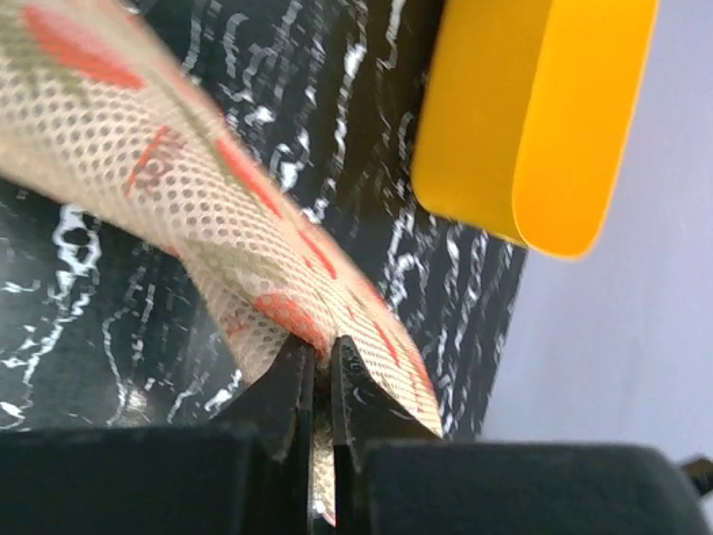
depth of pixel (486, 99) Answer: Somewhere near 43 centimetres.
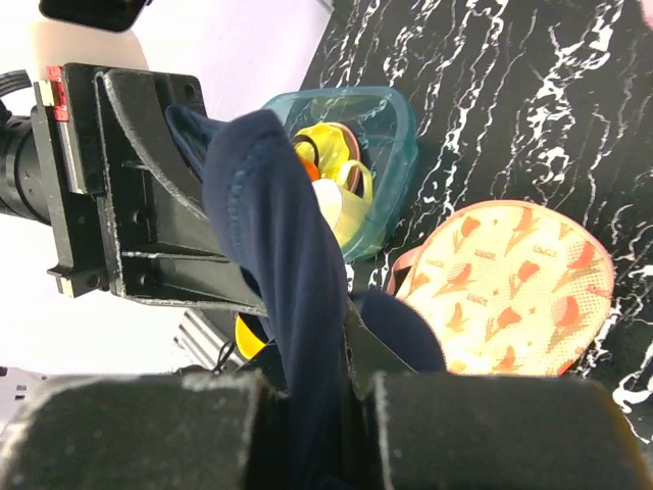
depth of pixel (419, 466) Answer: Somewhere near 3 centimetres.
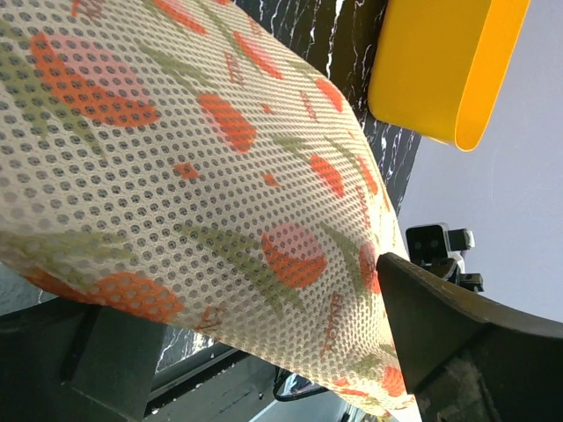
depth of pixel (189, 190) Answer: Somewhere near 9 centimetres.
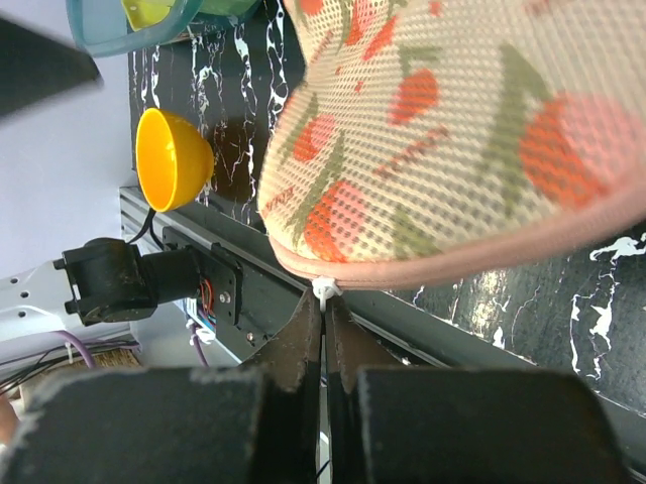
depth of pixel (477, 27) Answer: Somewhere near 11 centimetres.
